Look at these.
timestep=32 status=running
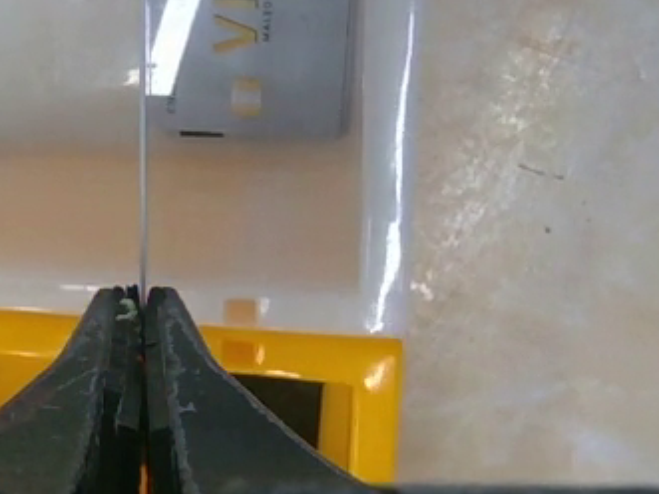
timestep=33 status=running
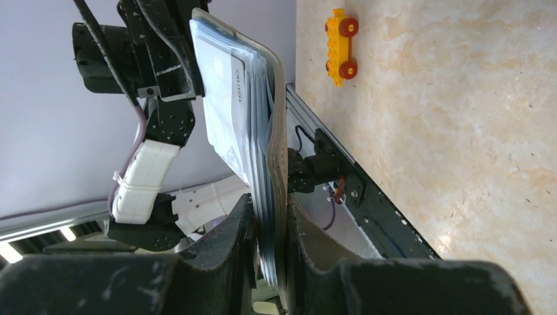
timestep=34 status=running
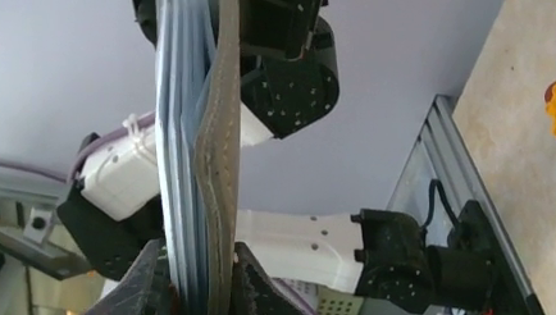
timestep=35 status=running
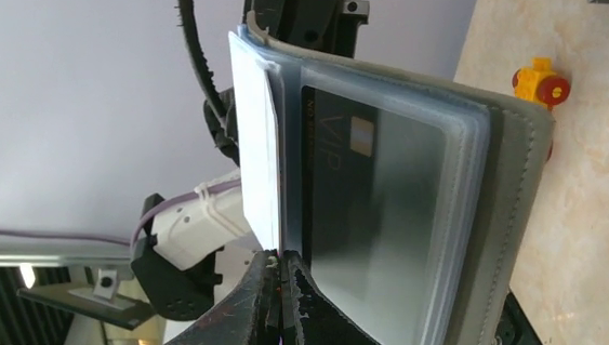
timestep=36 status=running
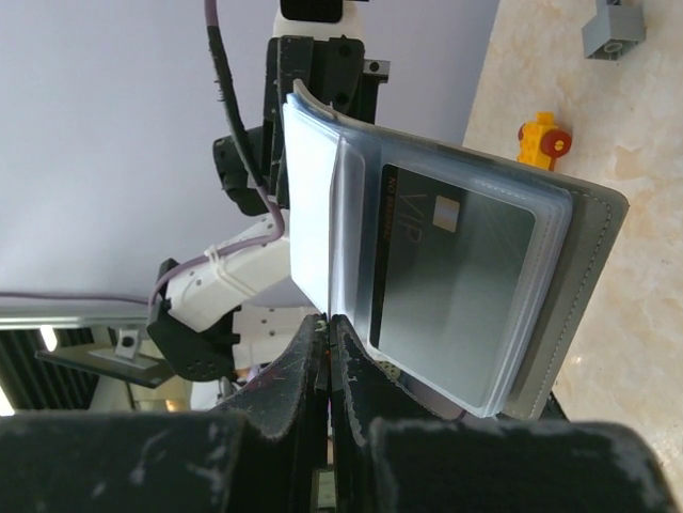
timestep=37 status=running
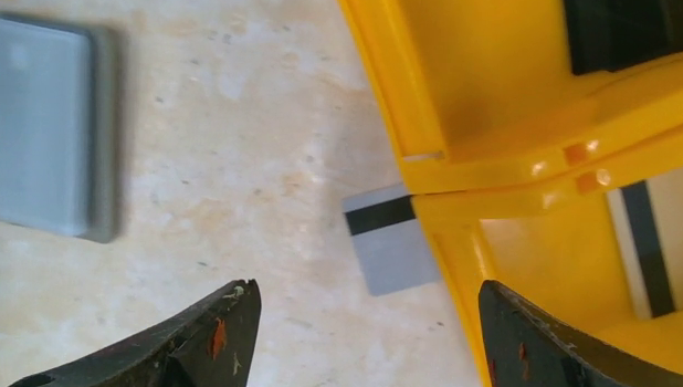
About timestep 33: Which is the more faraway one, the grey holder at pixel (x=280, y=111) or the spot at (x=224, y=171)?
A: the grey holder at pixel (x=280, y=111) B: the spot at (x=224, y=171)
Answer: B: the spot at (x=224, y=171)
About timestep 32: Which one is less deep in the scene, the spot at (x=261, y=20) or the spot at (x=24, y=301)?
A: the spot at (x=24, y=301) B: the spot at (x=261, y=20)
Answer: A: the spot at (x=24, y=301)
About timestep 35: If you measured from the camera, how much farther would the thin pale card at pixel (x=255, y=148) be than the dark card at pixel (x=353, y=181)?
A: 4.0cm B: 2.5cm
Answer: A: 4.0cm
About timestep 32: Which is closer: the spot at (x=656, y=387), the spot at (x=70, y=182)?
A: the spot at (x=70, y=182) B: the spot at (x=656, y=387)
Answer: A: the spot at (x=70, y=182)
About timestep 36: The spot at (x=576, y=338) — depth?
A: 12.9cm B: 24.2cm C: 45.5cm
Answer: C: 45.5cm
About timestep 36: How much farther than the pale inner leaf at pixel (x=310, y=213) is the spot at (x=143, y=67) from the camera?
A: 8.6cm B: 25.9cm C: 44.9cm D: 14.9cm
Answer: C: 44.9cm
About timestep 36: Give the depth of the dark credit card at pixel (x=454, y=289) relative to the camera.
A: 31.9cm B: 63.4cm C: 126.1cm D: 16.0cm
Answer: D: 16.0cm
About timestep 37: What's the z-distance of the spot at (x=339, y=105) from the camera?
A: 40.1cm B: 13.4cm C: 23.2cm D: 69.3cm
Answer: C: 23.2cm
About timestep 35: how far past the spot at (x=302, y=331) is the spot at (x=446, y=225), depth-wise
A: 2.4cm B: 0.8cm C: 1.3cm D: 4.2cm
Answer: D: 4.2cm
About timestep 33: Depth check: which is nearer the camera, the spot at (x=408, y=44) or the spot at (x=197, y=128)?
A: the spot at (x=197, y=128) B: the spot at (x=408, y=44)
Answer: B: the spot at (x=408, y=44)
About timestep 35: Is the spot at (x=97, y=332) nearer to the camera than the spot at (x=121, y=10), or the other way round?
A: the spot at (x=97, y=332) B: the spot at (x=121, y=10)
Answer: B: the spot at (x=121, y=10)
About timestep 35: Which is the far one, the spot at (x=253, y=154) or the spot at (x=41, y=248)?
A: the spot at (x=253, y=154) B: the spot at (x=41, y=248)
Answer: B: the spot at (x=41, y=248)
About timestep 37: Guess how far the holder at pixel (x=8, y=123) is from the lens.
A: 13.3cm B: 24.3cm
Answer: B: 24.3cm
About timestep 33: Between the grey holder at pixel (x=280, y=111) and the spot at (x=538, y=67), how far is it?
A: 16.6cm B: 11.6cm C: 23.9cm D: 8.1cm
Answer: C: 23.9cm
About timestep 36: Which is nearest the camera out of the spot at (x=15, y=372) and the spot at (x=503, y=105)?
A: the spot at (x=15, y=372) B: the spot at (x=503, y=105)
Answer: B: the spot at (x=503, y=105)
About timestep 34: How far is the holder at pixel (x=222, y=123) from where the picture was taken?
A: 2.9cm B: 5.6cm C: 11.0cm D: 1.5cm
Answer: C: 11.0cm
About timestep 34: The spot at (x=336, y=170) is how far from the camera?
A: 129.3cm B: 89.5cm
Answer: B: 89.5cm
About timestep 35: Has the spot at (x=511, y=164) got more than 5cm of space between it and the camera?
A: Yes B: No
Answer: A: Yes
